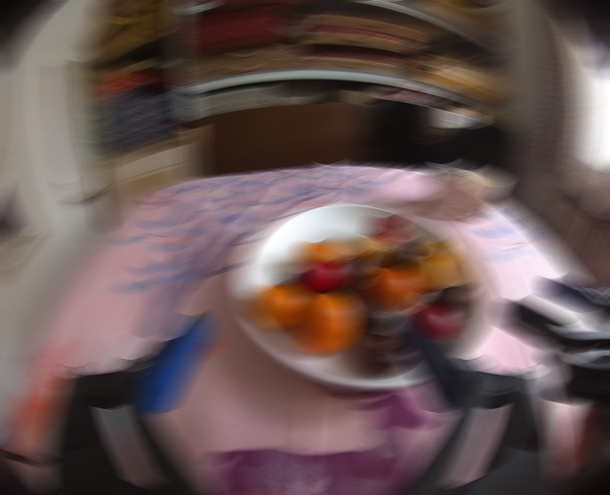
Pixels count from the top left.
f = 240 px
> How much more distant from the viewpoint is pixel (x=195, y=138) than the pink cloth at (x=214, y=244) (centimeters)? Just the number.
60
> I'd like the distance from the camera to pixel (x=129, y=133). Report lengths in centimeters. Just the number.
93
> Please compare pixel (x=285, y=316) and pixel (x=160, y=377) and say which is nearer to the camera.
pixel (x=160, y=377)
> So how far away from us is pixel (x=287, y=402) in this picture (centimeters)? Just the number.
15
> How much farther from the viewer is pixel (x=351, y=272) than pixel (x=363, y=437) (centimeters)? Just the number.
8
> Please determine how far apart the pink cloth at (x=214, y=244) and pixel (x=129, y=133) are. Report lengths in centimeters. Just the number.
124
